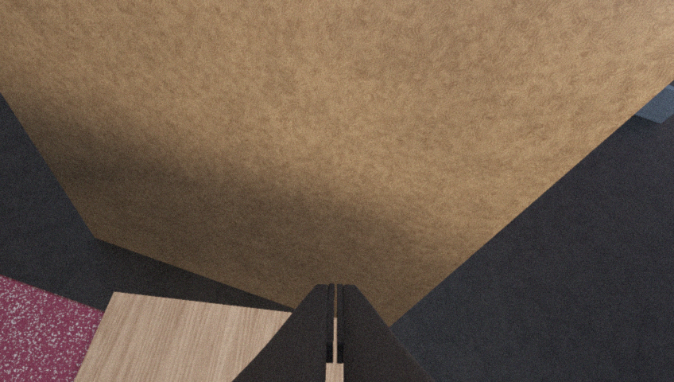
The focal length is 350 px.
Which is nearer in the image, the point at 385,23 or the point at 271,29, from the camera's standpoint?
the point at 385,23

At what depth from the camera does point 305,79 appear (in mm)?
510

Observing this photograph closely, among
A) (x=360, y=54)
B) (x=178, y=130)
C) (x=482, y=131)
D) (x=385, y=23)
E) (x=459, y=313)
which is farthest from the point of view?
(x=459, y=313)

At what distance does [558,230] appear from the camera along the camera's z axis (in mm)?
1719

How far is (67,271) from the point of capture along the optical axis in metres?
1.12

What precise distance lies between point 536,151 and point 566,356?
48.14 inches

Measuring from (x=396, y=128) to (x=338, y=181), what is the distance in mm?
169

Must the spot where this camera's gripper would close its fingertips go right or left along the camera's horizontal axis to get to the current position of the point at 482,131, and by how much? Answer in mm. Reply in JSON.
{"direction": "right", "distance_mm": 206}

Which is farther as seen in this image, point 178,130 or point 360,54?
point 178,130

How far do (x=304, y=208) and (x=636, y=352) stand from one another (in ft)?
5.09

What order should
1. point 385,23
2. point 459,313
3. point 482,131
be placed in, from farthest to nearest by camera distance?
point 459,313 > point 482,131 > point 385,23

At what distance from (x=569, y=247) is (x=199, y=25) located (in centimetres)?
182.1

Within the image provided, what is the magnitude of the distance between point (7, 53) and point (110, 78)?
0.21m

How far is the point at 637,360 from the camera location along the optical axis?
54.56 inches

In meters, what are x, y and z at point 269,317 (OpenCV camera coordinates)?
(-0.068, 0.127, 0.353)

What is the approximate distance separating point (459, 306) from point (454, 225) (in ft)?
2.71

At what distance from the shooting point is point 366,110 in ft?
1.71

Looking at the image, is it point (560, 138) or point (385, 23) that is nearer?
point (385, 23)

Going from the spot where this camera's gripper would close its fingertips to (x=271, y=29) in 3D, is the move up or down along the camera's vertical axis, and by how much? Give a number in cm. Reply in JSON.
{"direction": "up", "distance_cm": 24.7}

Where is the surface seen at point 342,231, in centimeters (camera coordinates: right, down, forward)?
(1.1, 9.1, 77.9)

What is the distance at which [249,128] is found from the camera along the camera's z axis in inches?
24.18

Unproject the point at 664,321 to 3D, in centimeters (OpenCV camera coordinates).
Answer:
(142.8, 56.8, 153.0)

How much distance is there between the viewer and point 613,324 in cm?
146.2

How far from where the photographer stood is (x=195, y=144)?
0.69 meters

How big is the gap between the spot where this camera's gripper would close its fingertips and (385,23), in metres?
0.39

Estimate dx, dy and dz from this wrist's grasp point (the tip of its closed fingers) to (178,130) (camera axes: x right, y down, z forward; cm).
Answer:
(-30.2, -14.7, 55.4)

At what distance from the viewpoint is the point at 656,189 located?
211.2cm
